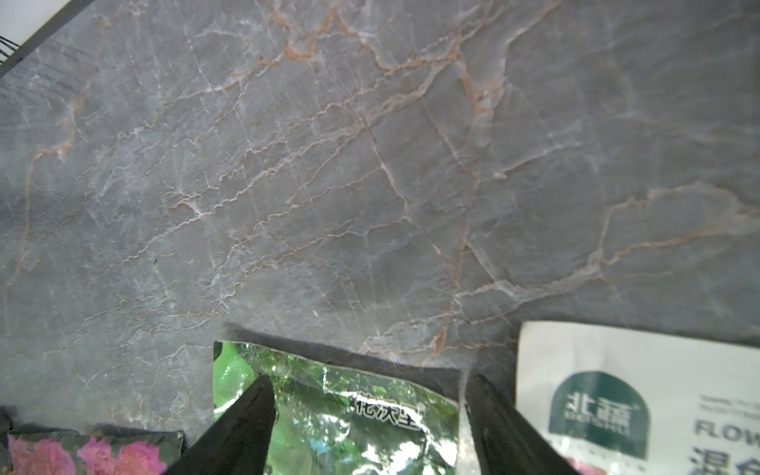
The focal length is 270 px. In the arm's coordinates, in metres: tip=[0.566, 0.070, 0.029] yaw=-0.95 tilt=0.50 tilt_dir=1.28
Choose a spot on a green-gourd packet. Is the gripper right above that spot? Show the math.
Green-gourd packet: pixel (357, 422)
Going straight down, the gripper lands at: (384, 367)
Offset right in the picture ≈ -0.012 m
Offset up in the picture ≈ -0.025 m
Picture right, in the arm's axes = (cos(yaw), sin(yaw)) = (cos(-0.95), sin(-0.95)) = (0.582, -0.813)
Picture up, in the arm's axes = (-sin(yaw), cos(yaw)) = (0.813, 0.582)
Move = offset right × picture right + offset up × picture up = -0.012 × (0.582, -0.813) + (-0.025) × (0.813, 0.582) = (-0.027, -0.005) m
Target = tip + move = (0.566, 0.070) + (-0.027, -0.005) = (0.539, 0.065) m
Distance to move = √((-0.027)² + (-0.005)²) = 0.027 m
Lined up (within 0.02 m)? 0.027 ≥ 0.02, so no
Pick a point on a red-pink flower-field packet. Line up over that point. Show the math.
Red-pink flower-field packet: pixel (64, 452)
Going straight down, the gripper lands at: (384, 367)
Offset right in the picture ≈ -0.247 m
Offset up in the picture ≈ -0.110 m
Picture right, in the arm's axes = (cos(yaw), sin(yaw)) = (cos(-0.95), sin(-0.95)) = (0.582, -0.813)
Picture up, in the arm's axes = (-sin(yaw), cos(yaw)) = (0.813, 0.582)
Move = offset right × picture right + offset up × picture up = -0.247 × (0.582, -0.813) + (-0.110) × (0.813, 0.582) = (-0.233, 0.137) m
Target = tip + move = (0.566, 0.070) + (-0.233, 0.137) = (0.333, 0.207) m
Distance to move = √((-0.233)² + 0.137²) = 0.270 m
Lined up to begin with (within 0.02 m)? 0.270 ≥ 0.02, so no
